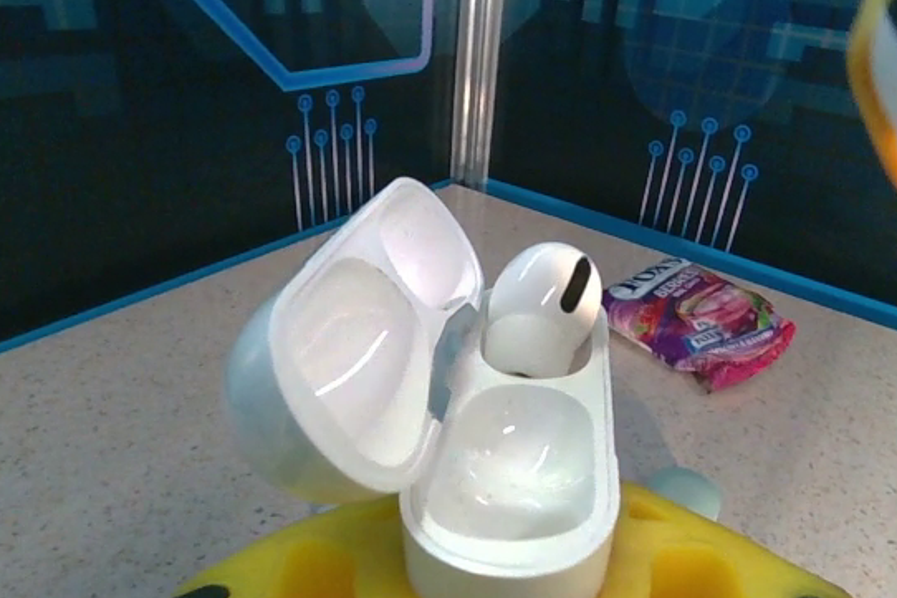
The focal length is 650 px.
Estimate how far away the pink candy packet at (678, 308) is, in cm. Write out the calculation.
Physical size ~ 13.3 cm
Edges: (628, 278), (768, 363)
Size in the image = sqrt((768 - 628)**2 + (363 - 278)**2) = 164 px
Distance = focal length * physical size / size in the image = 650 * 13.3 / 164 = 52.7 cm
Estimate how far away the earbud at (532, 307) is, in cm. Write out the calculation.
Physical size ~ 1.5 cm
Edges: (493, 287), (588, 335)
Size in the image = sqrt((588 - 493)**2 + (335 - 287)**2) = 106 px
Distance = focal length * physical size / size in the image = 650 * 1.5 / 106 = 9.2 cm
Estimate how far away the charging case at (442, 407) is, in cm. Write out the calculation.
Physical size ~ 4.2 cm
Edges: (314, 255), (597, 590)
Size in the image = sqrt((597 - 314)**2 + (590 - 255)**2) = 439 px
Distance = focal length * physical size / size in the image = 650 * 4.2 / 439 = 6.2 cm
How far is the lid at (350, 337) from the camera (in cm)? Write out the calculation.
Physical size ~ 2.1 cm
Edges: (291, 278), (437, 424)
Size in the image = sqrt((437 - 291)**2 + (424 - 278)**2) = 206 px
Distance = focal length * physical size / size in the image = 650 * 2.1 / 206 = 6.6 cm
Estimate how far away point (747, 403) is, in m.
0.480
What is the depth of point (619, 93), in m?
0.754
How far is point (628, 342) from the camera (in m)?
0.541
